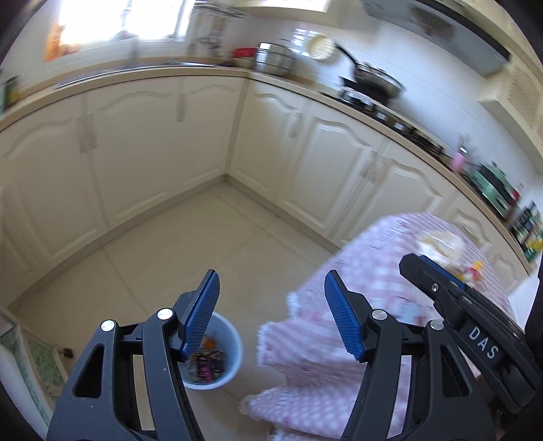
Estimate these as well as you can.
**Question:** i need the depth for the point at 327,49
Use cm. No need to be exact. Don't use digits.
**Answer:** one hundred six centimetres

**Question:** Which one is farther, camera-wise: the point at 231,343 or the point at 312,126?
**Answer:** the point at 312,126

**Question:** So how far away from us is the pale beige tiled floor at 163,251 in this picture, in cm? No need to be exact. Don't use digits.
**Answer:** ninety-two centimetres

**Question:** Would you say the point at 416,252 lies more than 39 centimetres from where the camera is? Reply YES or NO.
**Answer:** NO

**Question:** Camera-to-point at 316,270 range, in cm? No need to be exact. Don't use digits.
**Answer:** one hundred ten centimetres

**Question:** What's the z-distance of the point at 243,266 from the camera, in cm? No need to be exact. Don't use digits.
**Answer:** one hundred centimetres

